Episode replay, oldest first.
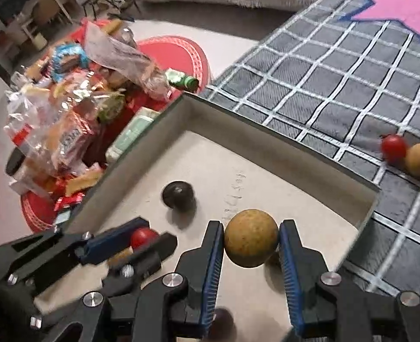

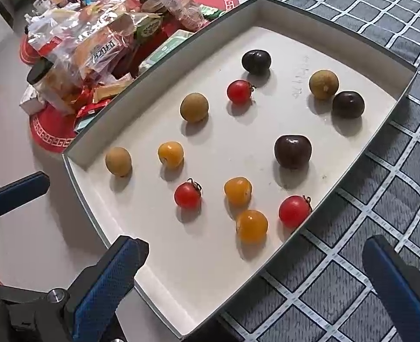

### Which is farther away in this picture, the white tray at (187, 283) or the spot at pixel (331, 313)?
white tray at (187, 283)

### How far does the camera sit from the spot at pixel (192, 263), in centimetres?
19.8

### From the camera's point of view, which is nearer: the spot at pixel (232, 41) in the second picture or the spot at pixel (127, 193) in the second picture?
spot at pixel (127, 193) in the second picture

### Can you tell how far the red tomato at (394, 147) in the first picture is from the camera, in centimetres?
17.0

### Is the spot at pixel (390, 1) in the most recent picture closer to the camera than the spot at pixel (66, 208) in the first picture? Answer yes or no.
Yes

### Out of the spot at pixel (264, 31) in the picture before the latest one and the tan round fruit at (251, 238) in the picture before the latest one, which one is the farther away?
spot at pixel (264, 31) in the picture before the latest one

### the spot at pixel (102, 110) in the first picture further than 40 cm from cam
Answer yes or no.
Yes

